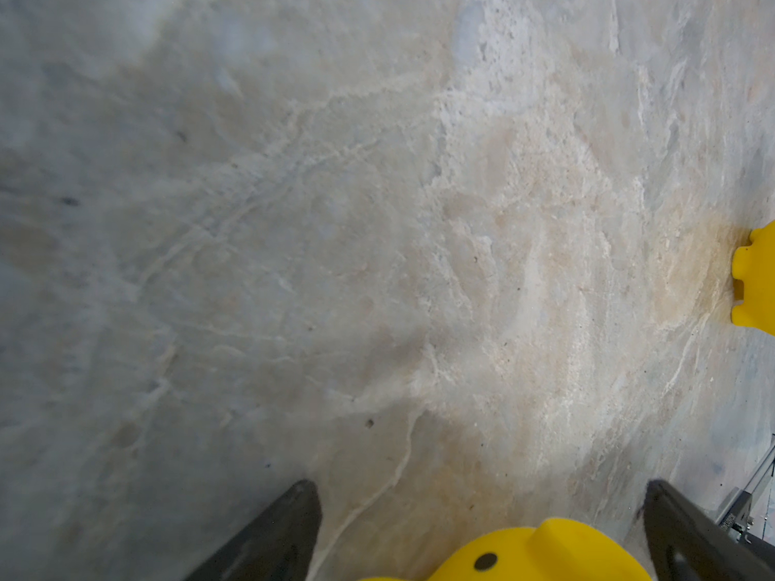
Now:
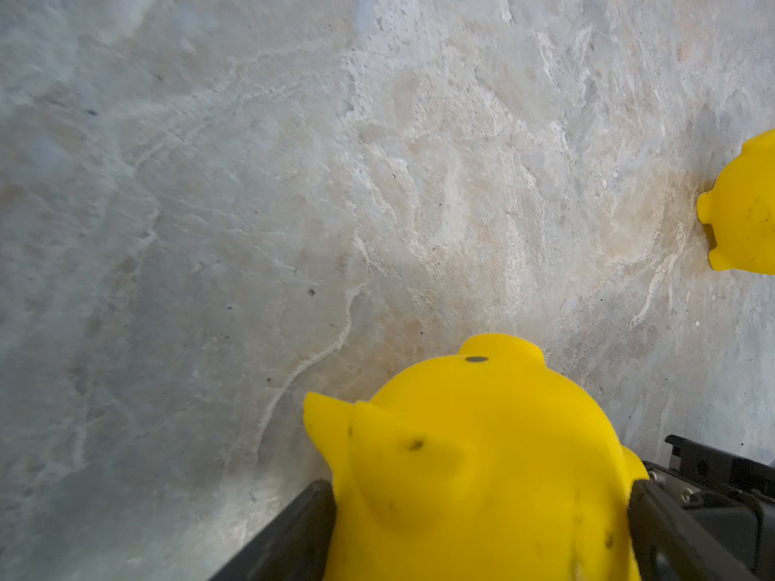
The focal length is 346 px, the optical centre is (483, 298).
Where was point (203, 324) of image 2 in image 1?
[232, 496]
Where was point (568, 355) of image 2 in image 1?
[609, 435]
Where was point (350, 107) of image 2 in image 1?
[437, 171]
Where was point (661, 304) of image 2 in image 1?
[689, 366]
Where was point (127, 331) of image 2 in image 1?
[123, 530]
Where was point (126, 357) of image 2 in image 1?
[120, 566]
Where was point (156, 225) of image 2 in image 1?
[170, 369]
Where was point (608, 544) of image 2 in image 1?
out of view
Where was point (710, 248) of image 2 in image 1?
[735, 301]
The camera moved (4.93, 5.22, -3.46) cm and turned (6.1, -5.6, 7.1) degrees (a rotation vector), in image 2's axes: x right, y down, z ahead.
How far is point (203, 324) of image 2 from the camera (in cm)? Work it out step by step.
Match in image 1: (232, 496)
Lens distortion: small, but non-square pixels can throw off triangulation
Depth by eye ~ 11.8 cm
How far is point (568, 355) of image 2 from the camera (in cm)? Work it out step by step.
Match in image 1: (609, 435)
Lens distortion: small, but non-square pixels can throw off triangulation
Depth by eye ~ 22.3 cm
